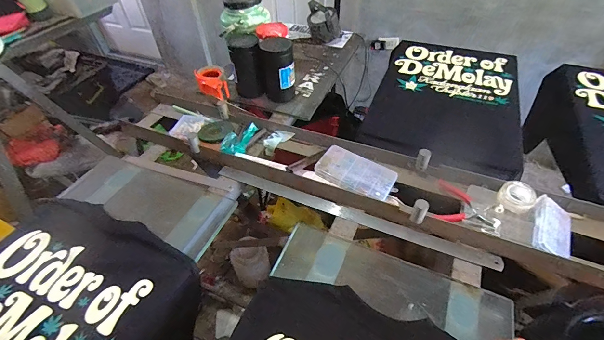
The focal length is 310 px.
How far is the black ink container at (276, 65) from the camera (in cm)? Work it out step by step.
Edge pixels: (274, 37), (283, 102)
Actual size ~ 20.1 cm
Apparent size = sqrt((283 - 274)**2 + (102 - 37)**2) = 66 px
Distance from the camera = focal length * actual size / apparent size = 310 * 20.1 / 66 = 94.4 cm
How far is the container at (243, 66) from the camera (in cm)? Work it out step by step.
Edge pixels: (241, 34), (248, 98)
Actual size ~ 20.0 cm
Apparent size = sqrt((248 - 241)**2 + (98 - 34)**2) = 64 px
Distance from the camera = focal length * actual size / apparent size = 310 * 20.0 / 64 = 96.9 cm
